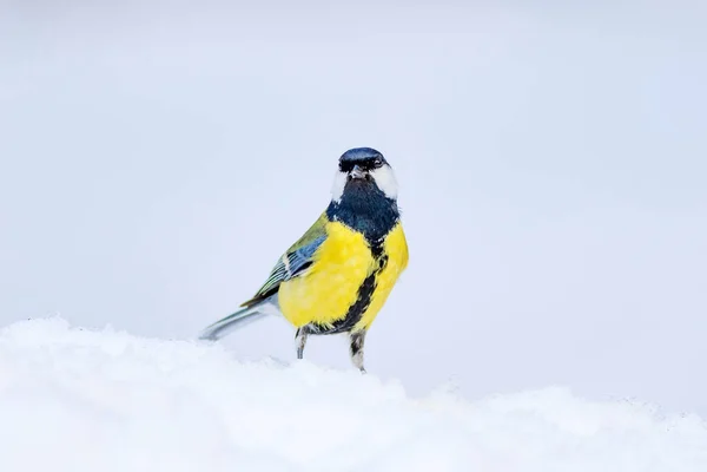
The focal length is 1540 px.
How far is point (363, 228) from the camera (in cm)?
69.6
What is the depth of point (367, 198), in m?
0.698
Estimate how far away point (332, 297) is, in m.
0.698
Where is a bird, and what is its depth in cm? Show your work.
Position in the image: (336, 261)
Endpoints: (296, 353), (395, 176)
Span in the image = √((395 − 296)² + (353 − 176)²) = 203 px
Real span ≈ 9.2 cm
Distance from the camera = focal length × real span ÷ span in the image = 1540 × 9.2 ÷ 203 = 69.8 cm
